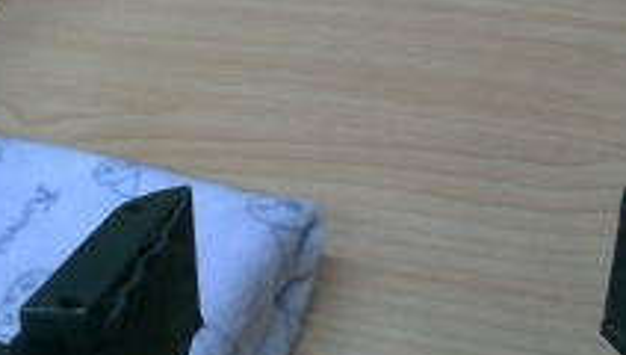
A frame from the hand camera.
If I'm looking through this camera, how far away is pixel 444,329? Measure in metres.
It's 0.170 metres away.
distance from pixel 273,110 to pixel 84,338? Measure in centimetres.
Just about 17.9 centimetres.
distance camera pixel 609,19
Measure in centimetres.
23.3 centimetres, roughly.
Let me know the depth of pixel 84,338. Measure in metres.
Around 0.068 metres.
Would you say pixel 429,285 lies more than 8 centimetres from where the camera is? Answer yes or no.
Yes
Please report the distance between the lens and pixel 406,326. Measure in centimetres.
17.4 centimetres from the camera.
